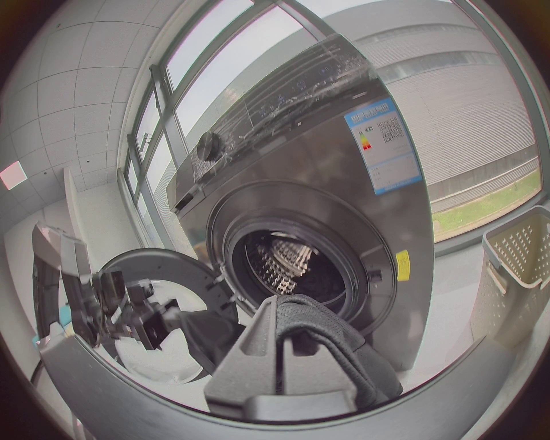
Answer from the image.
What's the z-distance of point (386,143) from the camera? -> 5.6 inches, roughly.
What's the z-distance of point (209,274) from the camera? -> 15.0 inches, roughly.
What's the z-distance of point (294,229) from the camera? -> 9.8 inches, roughly.
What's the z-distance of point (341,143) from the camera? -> 6.6 inches, roughly.
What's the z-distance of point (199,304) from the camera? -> 13.7 inches, roughly.
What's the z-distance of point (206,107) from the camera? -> 39.7 inches, roughly.
